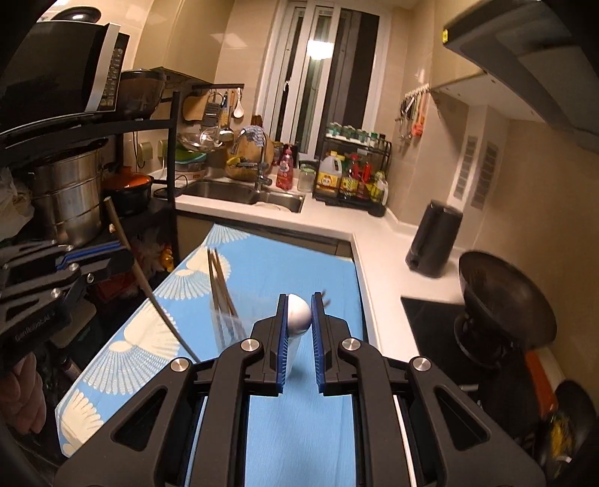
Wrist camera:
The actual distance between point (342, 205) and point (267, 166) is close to 0.49 meters.
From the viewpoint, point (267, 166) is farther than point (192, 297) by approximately 0.76 meters.
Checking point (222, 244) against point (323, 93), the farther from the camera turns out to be point (323, 93).
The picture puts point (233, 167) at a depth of 1.29 meters.
